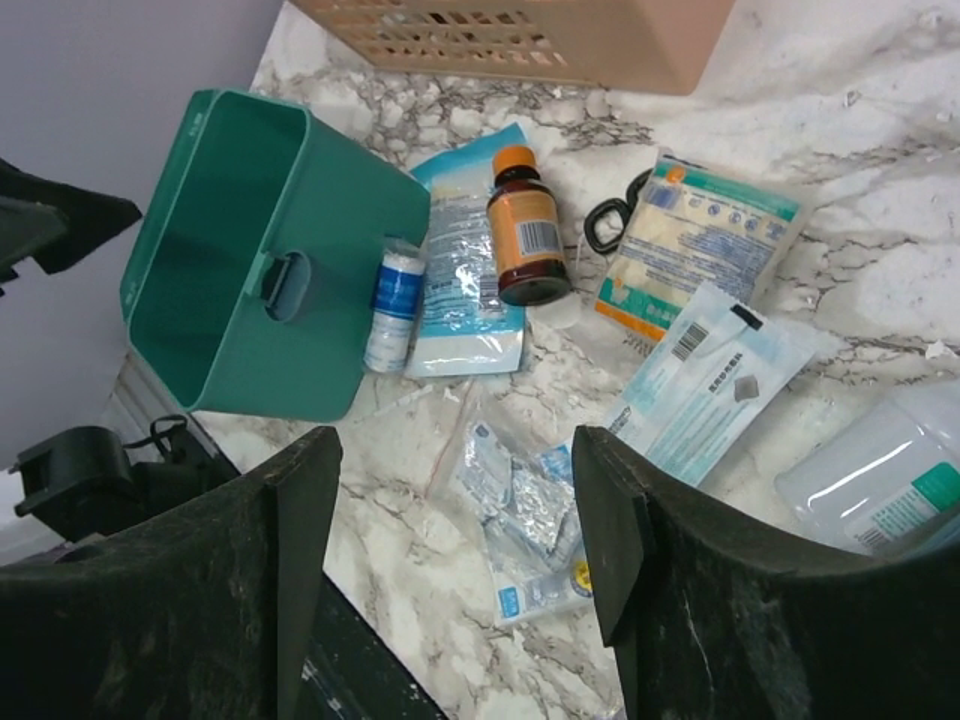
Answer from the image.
Which is closer to the manipulator's fingertips, the white bottle near 885,476 or the orange cap?
white bottle
